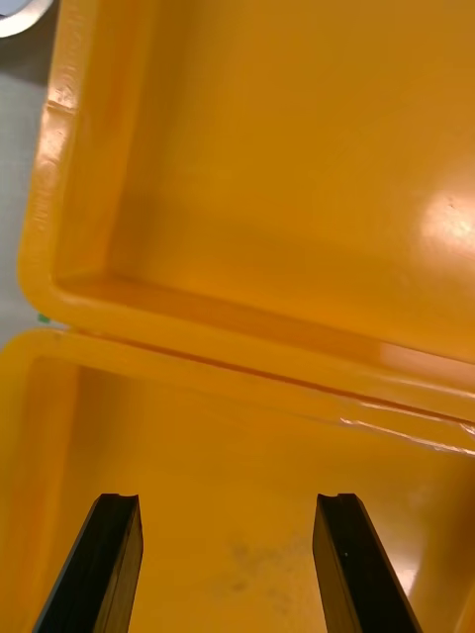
Question: is the surface at (419, 482) behind the surface at (108, 151) depth-wise
Answer: yes

Question: What is the distance between the camera and the surface at (354, 44)?
Answer: around 8.6 inches

Question: Can you tell if the surface at (302, 394) is more than 5 inches away from the camera?
Answer: yes

Question: From the camera's point of view, is the surface at (47, 177) or the surface at (268, 255) farther away?
Answer: the surface at (268, 255)

Question: What distance is the surface at (142, 439) from the camera at?
Answer: around 10.2 inches

